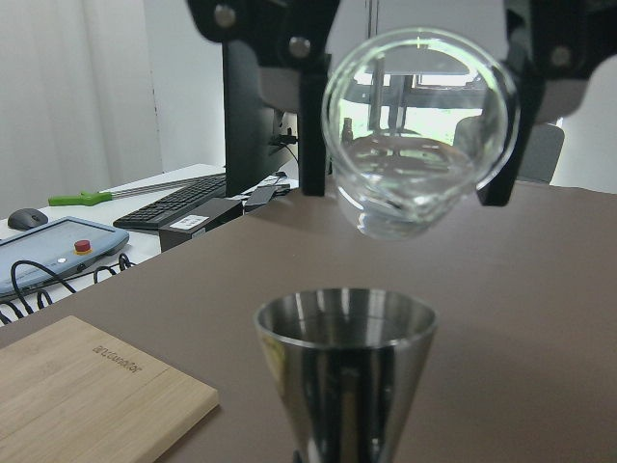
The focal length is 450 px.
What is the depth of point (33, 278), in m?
0.788
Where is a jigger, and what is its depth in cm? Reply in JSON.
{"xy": [345, 349], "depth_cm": 10.0}
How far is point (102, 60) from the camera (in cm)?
224.6
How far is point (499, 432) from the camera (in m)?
0.398
